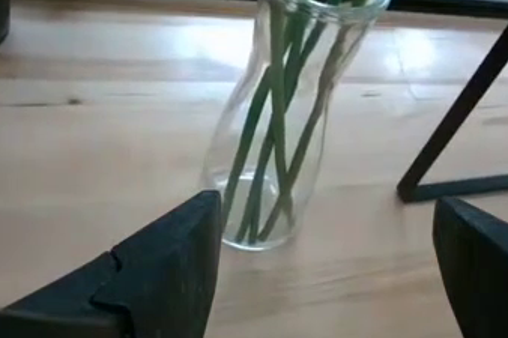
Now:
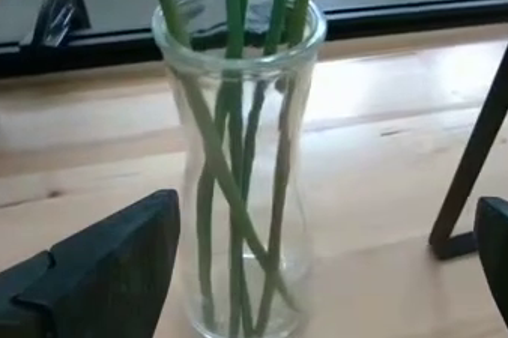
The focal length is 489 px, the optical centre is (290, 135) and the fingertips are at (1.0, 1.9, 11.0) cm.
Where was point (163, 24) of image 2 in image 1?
out of view
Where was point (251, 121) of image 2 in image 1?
[302, 57]
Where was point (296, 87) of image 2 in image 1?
[345, 40]
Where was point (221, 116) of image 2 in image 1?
[285, 44]
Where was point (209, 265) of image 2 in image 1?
[238, 175]
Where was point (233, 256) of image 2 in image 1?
[261, 170]
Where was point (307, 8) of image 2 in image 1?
out of view
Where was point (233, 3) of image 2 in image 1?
out of view
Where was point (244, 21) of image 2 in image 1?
out of view
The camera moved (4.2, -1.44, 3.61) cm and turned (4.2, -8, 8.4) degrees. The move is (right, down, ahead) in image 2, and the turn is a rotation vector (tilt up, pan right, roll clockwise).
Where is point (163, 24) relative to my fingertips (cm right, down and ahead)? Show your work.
Same point in image 1: out of view, so can't triangulate
Depth ≈ 12.6 cm
Right of the camera = (x − centre x) × depth / focal length = (163 − 290) × 12.6 / 489 = -3.3 cm
Down from the camera = (y − centre y) × depth / focal length = (24 − 135) × 12.6 / 489 = -2.9 cm
From the fingertips = (right, down, depth) − fingertips = (-3.3, -2.9, 12.6) − (1.0, 1.9, 11.0) = (-4.3, -4.8, 1.6) cm
Between the fingers? no
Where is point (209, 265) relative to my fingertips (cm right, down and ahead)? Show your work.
Same point in image 1: (238, 175)
Lens distortion: small
Without the rotation = (238, 175) rotated by (-4.2, 8, -8.4) degrees = (315, 213)
Parallax in x = 315 − 209 = 106 px
Pixels from centre = 315 − 290 = 25 px
Depth = (focal length × move right − pixels from centre × move ahead) / parallax = (489 × 4.2 − 25 × 3.61) / 106 = (2053.8 − 90.25) / 106 = 1963.55 / 106 = 18.5 cm
Right of the camera = (x − centre x) × depth / focal length = (209 − 290) × 18.5 / 489 = -3.1 cm
Down from the camera = (y − centre y) × depth / focal length = (265 − 135) × 18.5 / 489 = 4.9 cm
From the fingertips = (right, down, depth) − fingertips = (-3.1, 4.9, 18.5) − (1.0, 1.9, 11.0) = (-4.1, 3.0, 7.5) cm
Between the fingers? no
